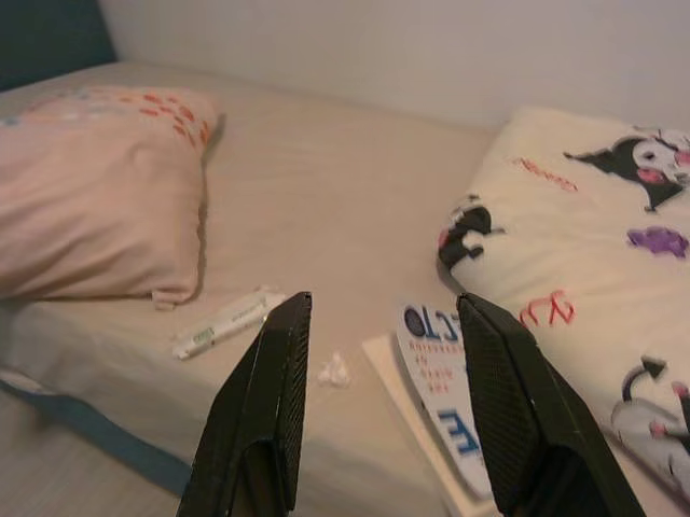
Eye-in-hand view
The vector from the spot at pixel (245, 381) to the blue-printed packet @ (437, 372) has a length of 15.2 inches.
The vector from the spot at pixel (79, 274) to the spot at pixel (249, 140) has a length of 19.7 inches.
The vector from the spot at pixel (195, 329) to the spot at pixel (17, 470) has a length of 26.3 inches.
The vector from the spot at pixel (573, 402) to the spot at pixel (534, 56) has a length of 38.3 inches.
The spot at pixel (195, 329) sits 20.1 inches from the camera.
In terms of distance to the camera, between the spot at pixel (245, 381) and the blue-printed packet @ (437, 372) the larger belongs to the blue-printed packet @ (437, 372).
